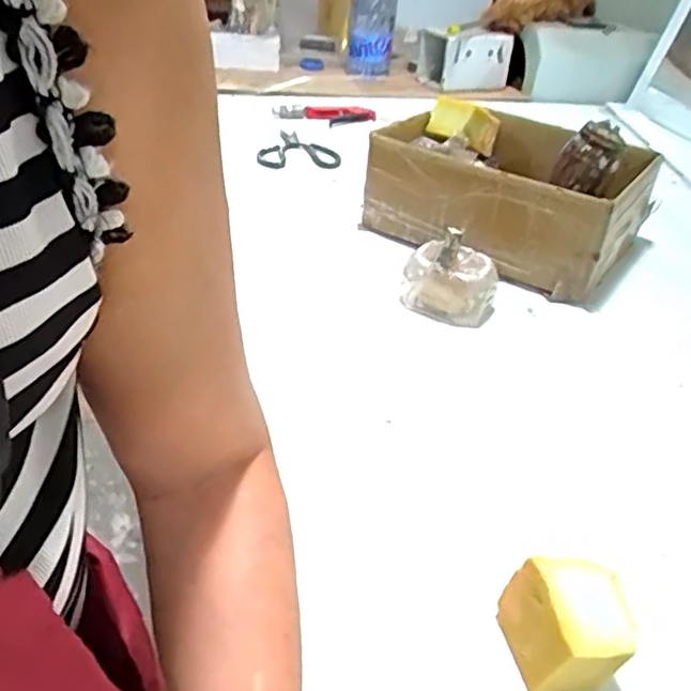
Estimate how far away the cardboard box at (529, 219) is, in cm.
87.1
